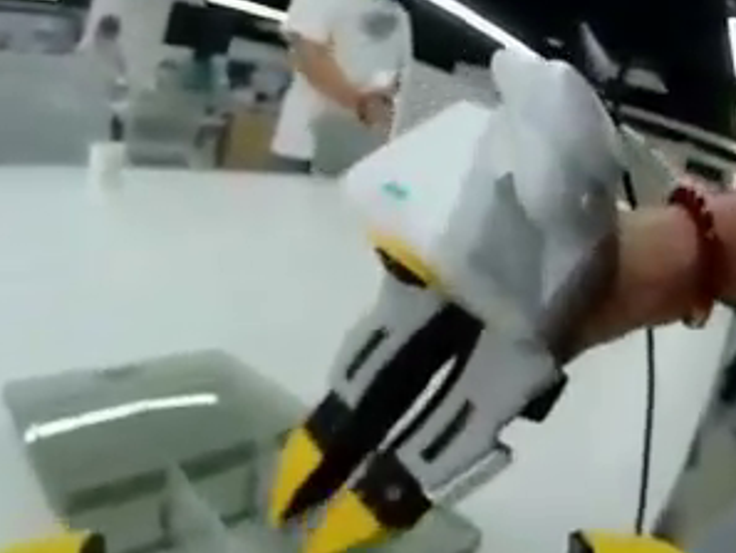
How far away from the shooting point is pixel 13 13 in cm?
381.6

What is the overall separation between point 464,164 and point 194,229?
0.682 metres

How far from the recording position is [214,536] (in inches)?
7.69

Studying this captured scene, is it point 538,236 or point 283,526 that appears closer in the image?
point 538,236

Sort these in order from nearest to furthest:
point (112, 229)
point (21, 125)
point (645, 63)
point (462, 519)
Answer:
point (462, 519)
point (112, 229)
point (21, 125)
point (645, 63)

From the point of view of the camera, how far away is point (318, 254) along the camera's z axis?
0.790 meters

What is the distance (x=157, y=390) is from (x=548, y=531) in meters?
0.278

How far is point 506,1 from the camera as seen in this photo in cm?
464.7

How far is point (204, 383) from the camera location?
1.107 feet

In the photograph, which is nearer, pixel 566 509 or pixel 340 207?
pixel 566 509

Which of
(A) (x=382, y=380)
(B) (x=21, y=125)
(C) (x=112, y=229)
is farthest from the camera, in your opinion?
(B) (x=21, y=125)

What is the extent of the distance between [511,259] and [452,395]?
6.4cm

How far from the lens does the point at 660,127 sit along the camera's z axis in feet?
15.599

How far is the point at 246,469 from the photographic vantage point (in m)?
0.263

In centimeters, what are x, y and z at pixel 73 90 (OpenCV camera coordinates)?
(-72.3, -47.9, 111.1)

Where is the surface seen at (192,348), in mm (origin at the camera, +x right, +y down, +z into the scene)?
(-149, 60, 428)

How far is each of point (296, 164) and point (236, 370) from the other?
4.562ft

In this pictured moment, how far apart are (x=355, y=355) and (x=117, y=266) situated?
0.438 metres

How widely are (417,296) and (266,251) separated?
55.6cm

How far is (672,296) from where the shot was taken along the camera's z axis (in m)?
0.185

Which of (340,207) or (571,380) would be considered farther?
(340,207)

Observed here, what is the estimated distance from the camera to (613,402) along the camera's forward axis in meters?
0.534

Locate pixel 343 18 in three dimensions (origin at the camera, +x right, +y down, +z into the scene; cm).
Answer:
(-6.6, -80.8, 151.3)
